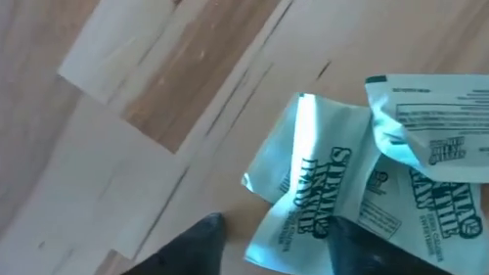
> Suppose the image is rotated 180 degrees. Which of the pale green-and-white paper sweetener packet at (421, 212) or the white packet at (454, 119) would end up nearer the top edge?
The pale green-and-white paper sweetener packet.
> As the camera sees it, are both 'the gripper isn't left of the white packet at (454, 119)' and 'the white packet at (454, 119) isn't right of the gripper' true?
No.
